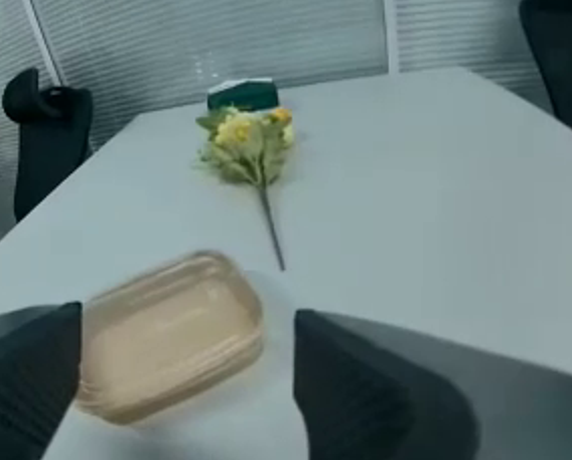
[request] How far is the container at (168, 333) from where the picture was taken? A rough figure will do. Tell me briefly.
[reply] The distance between the lens and the container at (168, 333) is 26 centimeters.
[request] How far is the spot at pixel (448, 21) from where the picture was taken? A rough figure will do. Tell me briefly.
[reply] The distance between the lens and the spot at pixel (448, 21) is 73 centimeters.
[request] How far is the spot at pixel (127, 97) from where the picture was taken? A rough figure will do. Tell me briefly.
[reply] The distance between the lens and the spot at pixel (127, 97) is 84 centimeters.
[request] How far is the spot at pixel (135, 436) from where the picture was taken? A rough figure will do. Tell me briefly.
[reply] The distance between the lens and the spot at pixel (135, 436) is 20 centimeters.
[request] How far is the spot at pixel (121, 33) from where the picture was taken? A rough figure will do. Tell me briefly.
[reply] The distance between the lens and the spot at pixel (121, 33) is 70 centimeters.
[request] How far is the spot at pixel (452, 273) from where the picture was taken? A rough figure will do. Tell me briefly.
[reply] The distance between the lens and the spot at pixel (452, 273) is 31 centimeters.
